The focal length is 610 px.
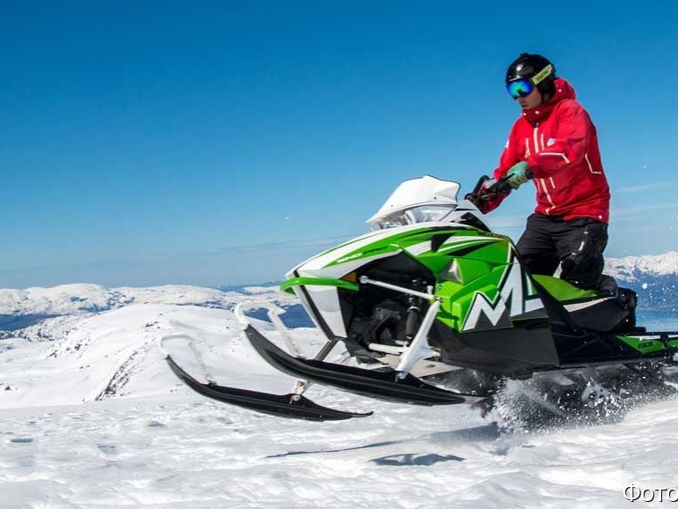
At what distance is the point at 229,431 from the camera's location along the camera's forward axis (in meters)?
5.43

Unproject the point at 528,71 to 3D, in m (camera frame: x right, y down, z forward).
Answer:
(1.46, -1.40, 4.66)

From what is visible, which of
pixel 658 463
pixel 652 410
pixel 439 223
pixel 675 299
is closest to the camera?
pixel 658 463

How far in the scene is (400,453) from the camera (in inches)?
153

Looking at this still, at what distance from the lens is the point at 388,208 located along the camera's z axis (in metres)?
3.96

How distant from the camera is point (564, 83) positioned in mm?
4921

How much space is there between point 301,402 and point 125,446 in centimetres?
210

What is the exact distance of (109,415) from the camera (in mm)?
6741

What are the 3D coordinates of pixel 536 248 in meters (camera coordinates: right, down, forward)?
(1.70, -0.05, 5.21)

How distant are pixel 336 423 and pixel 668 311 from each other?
344 cm

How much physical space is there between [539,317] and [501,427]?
99cm

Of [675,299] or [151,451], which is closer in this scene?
[151,451]

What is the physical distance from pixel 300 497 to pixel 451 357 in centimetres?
123

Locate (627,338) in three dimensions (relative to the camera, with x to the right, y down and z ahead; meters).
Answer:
(2.30, 0.67, 4.82)

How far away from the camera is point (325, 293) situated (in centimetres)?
349

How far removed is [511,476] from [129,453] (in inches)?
118

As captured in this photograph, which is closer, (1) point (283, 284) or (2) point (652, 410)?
(1) point (283, 284)

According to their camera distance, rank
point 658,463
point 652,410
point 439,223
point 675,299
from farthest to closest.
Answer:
point 675,299 → point 652,410 → point 439,223 → point 658,463

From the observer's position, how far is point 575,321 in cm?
456

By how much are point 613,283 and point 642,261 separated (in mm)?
3263

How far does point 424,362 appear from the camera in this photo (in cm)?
393

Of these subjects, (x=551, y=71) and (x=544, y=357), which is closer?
(x=544, y=357)

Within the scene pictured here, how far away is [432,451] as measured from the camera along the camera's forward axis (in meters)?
3.93
